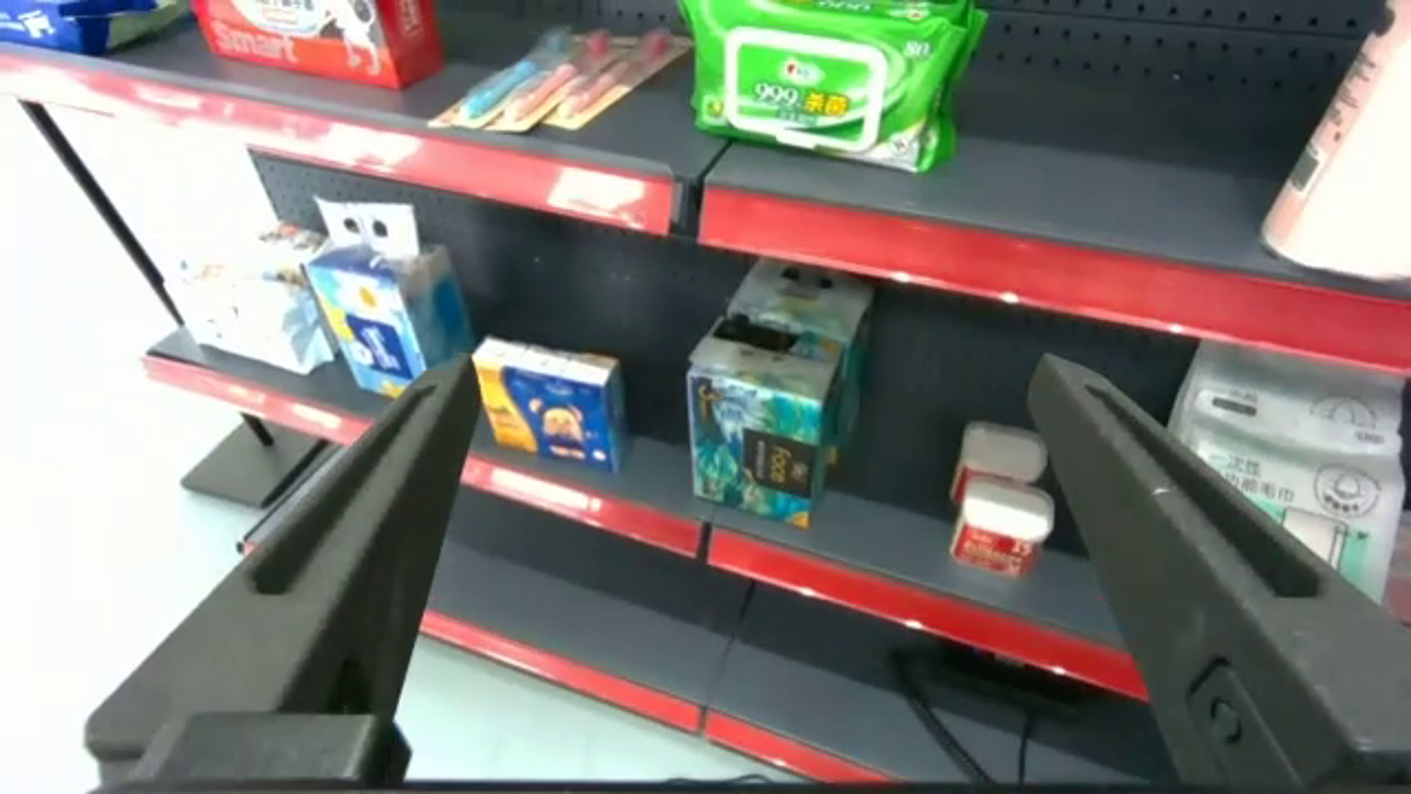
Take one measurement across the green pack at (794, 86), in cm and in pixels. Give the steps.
True size ≈ 18.2 cm
Edge pixels: (695, 86), (953, 86)
Size in pixels = 953 - 695 = 258 px
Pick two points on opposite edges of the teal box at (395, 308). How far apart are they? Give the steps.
True size ≈ 15.5 cm
Edge pixels: (335, 335), (454, 282)
Size in pixels = sqrt((454 - 335)^2 + (335 - 282)^2) = 130 px
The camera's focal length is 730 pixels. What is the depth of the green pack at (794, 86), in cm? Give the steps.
Depth = focal length * true size / size in pixels = 730 * 18.2 / 258 = 51.5 cm
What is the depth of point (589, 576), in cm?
113.2
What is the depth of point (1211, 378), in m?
0.73
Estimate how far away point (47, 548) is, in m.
1.31
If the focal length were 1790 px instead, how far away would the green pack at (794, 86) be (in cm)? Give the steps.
Depth = focal length * true size / size in pixels = 1790 * 18.2 / 258 = 126.3 cm
